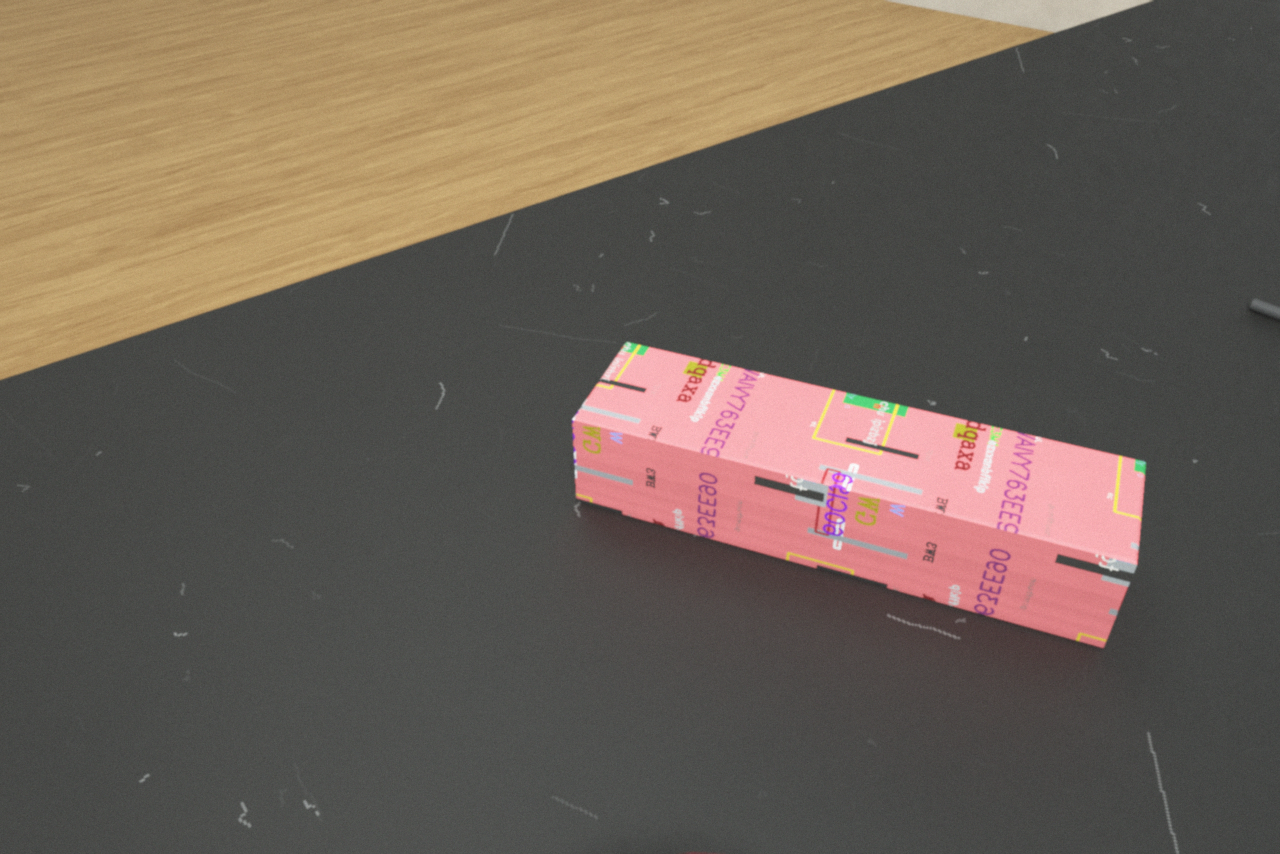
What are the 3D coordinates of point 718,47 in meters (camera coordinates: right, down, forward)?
(0.205, -0.993, 2.966)

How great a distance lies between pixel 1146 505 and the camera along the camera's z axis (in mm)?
376

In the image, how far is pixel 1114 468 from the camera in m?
0.336

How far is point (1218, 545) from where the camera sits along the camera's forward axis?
0.362 m

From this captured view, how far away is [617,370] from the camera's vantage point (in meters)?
0.373

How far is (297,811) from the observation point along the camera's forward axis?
291 mm

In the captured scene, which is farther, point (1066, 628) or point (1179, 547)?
point (1179, 547)

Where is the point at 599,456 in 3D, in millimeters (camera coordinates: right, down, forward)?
(-13, 9, 360)

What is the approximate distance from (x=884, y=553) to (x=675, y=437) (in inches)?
2.82

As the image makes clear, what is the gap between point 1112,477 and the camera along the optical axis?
1.091 ft

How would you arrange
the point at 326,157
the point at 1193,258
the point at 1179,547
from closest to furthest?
the point at 1179,547 → the point at 1193,258 → the point at 326,157

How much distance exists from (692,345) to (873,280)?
0.091 m

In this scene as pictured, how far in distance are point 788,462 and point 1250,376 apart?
0.211 metres

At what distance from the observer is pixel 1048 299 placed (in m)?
0.470

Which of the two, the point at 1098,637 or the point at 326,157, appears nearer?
the point at 1098,637

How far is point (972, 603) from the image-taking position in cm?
33.9

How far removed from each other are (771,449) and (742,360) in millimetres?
101
